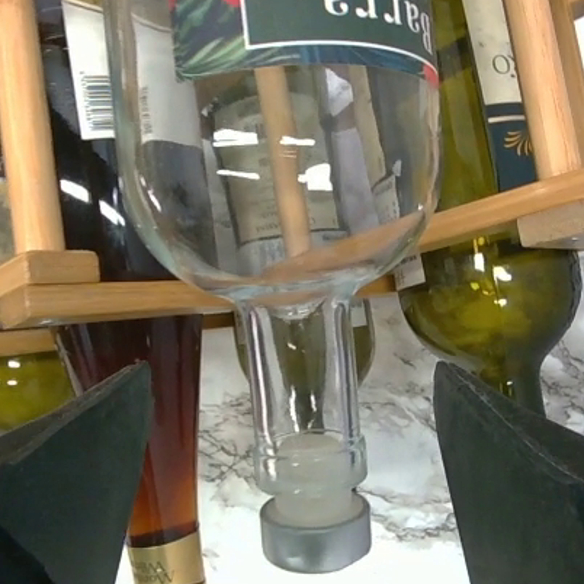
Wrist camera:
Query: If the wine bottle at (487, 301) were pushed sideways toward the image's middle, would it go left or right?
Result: left
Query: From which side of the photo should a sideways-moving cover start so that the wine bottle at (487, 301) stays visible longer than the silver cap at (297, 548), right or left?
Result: left
